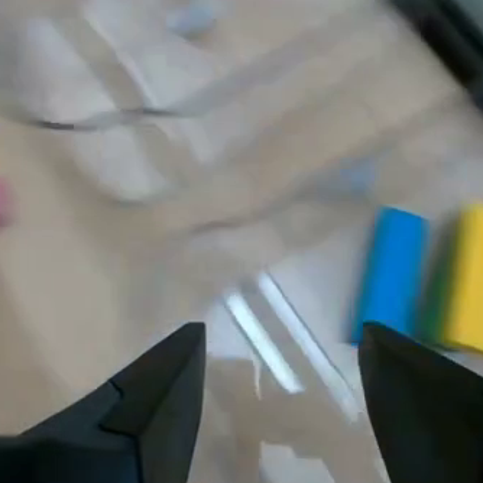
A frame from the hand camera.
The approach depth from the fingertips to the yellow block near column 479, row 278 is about 12 cm.
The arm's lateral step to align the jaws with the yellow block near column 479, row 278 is 11 cm right.
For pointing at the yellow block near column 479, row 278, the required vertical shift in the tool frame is down.
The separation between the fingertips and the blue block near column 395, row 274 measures 16 cm.
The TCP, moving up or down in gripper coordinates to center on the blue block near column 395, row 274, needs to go 4 cm down.
